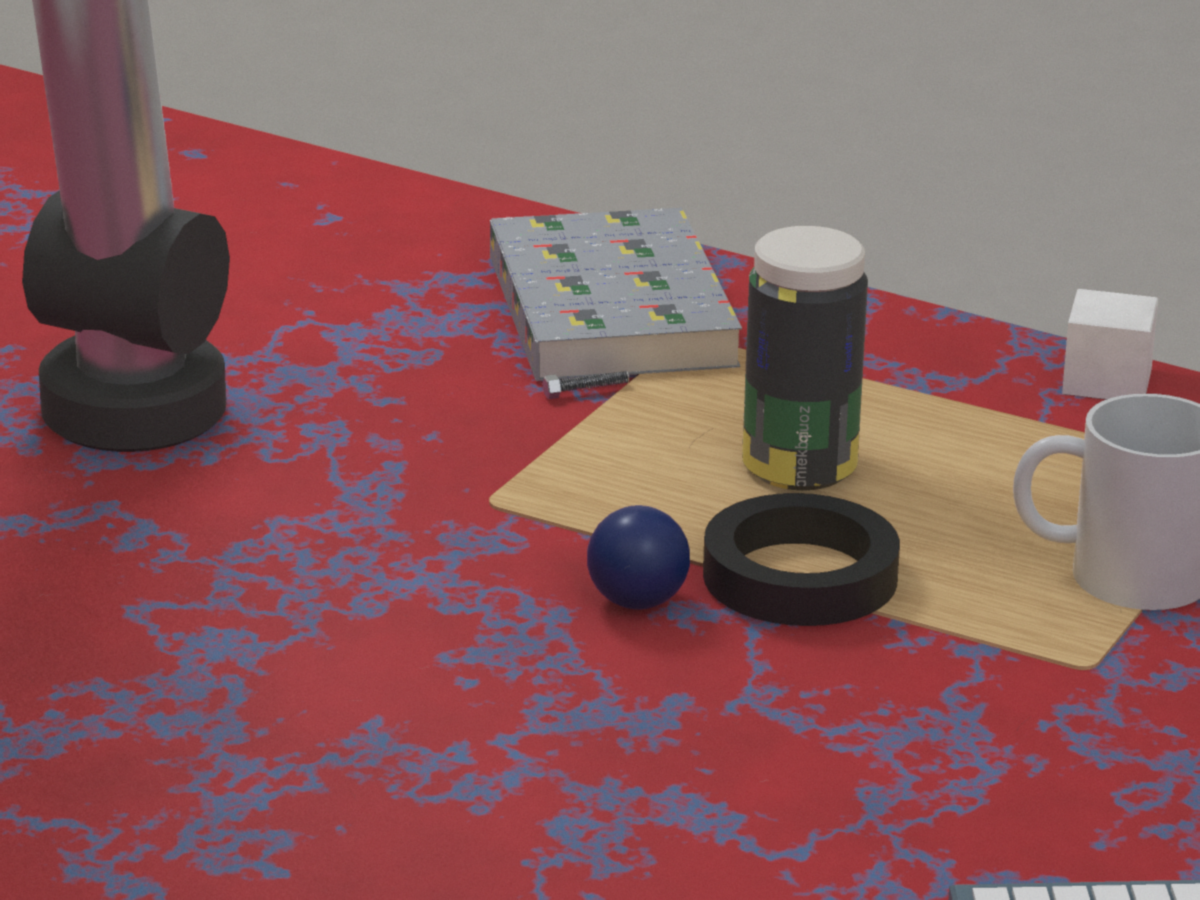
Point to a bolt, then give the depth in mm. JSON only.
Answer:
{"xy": [579, 383], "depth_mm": 2143}

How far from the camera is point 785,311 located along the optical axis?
198.5 cm

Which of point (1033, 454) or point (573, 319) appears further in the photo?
point (573, 319)

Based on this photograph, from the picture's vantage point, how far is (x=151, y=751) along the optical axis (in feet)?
5.853

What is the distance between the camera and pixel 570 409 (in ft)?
7.003

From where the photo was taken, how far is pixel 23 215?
238.1cm

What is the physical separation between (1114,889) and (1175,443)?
1.218ft

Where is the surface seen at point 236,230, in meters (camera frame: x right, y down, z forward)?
(-0.245, -0.148, 2.365)

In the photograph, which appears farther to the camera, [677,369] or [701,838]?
[677,369]

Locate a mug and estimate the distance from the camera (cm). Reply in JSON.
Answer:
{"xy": [1129, 501], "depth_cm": 189.7}

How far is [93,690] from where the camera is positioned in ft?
6.023

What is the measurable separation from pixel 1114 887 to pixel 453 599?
43.8 cm

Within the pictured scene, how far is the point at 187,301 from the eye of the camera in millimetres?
2058

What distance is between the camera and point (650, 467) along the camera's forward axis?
2064 millimetres

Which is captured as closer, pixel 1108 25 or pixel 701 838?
pixel 701 838

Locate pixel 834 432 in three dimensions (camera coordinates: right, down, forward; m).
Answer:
(0.135, -0.010, 2.022)

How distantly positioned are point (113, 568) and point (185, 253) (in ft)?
0.673

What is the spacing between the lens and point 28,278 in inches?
80.99

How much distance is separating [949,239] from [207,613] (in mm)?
2649
